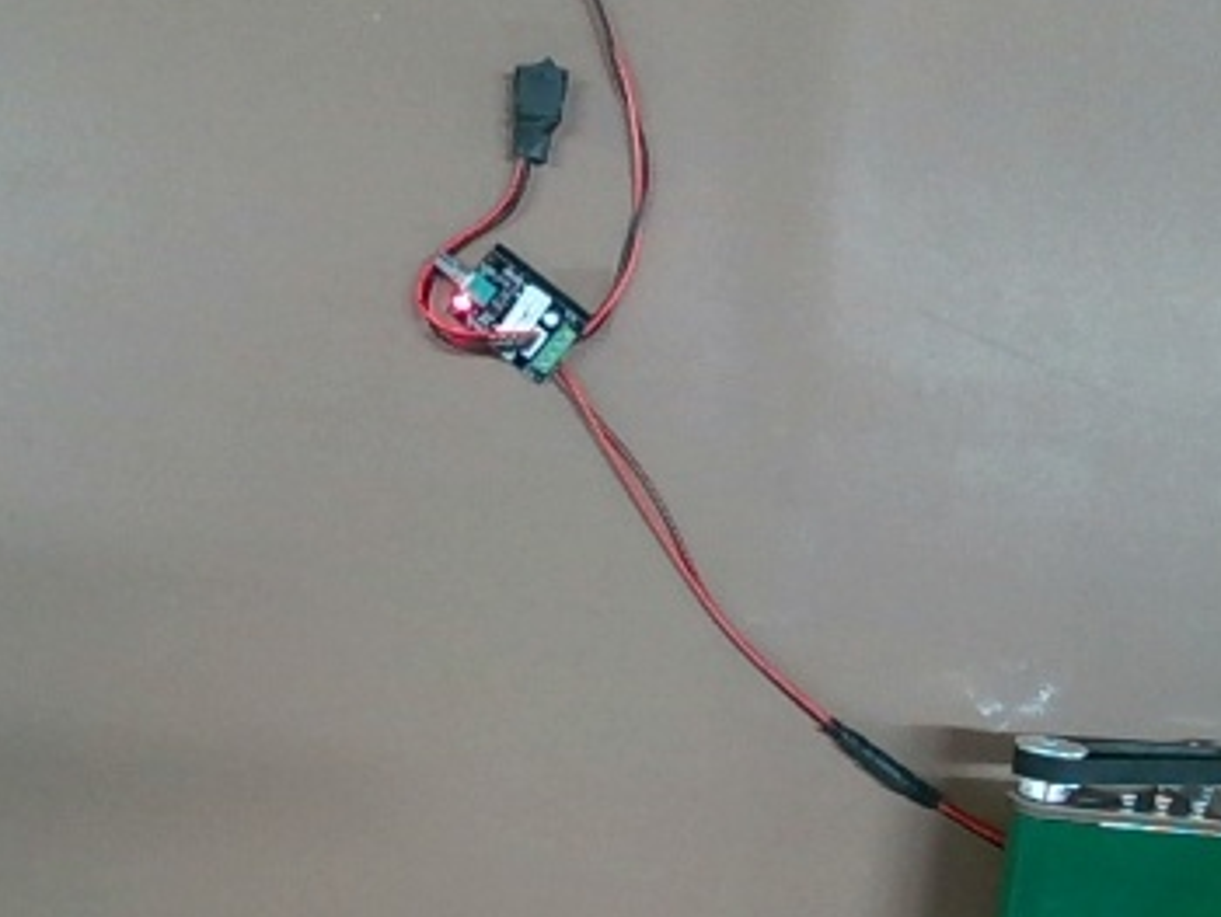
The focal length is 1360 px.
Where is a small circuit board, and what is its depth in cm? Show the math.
Position in the image: (511, 301)
Edge pixels: (469, 275), (567, 353)
Size in pixels = sqrt((567 - 469)**2 + (353 - 275)**2) = 125 px
True size ~ 5.0 cm
Depth = focal length * true size / size in pixels = 1360 * 5.0 / 125 = 54.4 cm
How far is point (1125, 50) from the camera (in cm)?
54.9
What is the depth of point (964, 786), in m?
0.590
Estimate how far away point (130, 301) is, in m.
0.552
